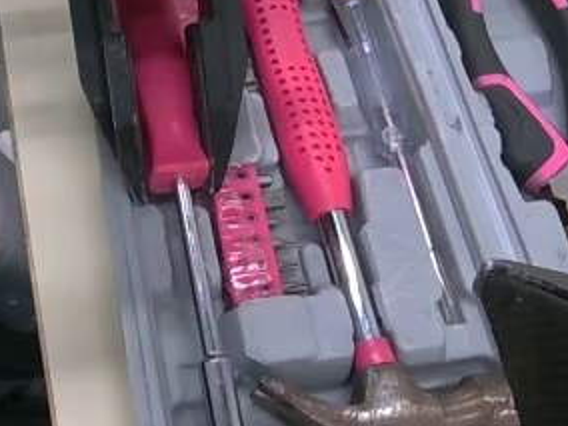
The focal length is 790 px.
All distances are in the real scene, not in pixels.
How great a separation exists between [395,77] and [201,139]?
85mm

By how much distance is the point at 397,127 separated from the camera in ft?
0.918

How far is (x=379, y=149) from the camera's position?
281 mm

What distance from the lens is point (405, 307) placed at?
0.244 m

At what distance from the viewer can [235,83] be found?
229mm

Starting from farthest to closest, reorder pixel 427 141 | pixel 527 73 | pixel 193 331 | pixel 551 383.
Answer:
1. pixel 527 73
2. pixel 427 141
3. pixel 193 331
4. pixel 551 383

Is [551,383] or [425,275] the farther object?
[425,275]

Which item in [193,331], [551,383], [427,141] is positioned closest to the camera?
[551,383]

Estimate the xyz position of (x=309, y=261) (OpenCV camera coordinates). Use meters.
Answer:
(0.007, 0.015, 0.252)

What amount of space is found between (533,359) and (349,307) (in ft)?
0.492

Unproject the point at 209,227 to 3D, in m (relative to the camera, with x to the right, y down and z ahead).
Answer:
(-0.024, 0.005, 0.246)

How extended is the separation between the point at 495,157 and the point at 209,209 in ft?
0.319

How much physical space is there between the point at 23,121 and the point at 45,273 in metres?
0.060

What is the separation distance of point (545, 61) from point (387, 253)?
113mm

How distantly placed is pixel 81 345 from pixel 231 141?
8.0cm

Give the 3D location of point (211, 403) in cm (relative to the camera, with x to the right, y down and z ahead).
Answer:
(-2.2, 5.5, 22.6)

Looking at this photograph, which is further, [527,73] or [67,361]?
[527,73]

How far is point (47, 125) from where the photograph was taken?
0.896ft

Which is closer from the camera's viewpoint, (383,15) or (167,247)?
(167,247)

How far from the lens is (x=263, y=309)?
0.768ft

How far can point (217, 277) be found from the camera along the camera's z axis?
0.783ft

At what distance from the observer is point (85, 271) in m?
0.252

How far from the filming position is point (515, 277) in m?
0.100
